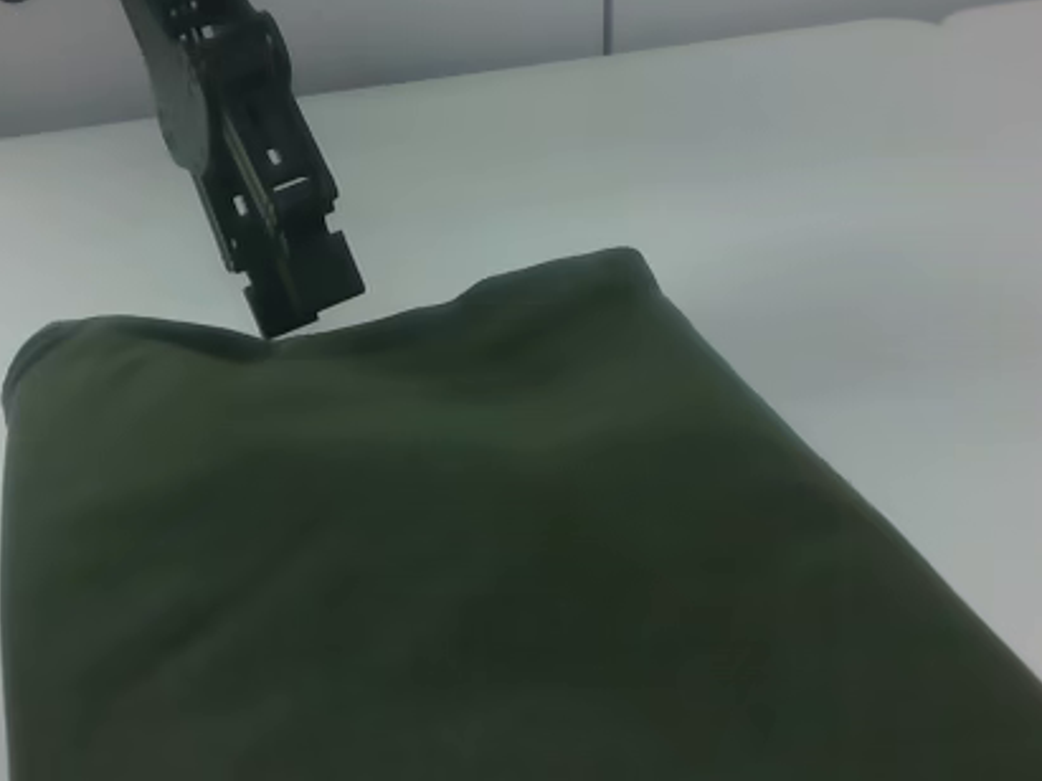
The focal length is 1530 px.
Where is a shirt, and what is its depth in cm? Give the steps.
Pixel: (409, 673)
Opposite edges: (3, 639), (1000, 639)
Span in the image = 1000 - 3 = 997 px
Actual span ≈ 22.3 cm
Depth = focal length * actual span / span in the image = 1530 * 22.3 / 997 = 34.2 cm
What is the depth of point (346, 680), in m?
0.34
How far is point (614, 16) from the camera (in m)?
0.78
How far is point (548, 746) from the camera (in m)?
0.32
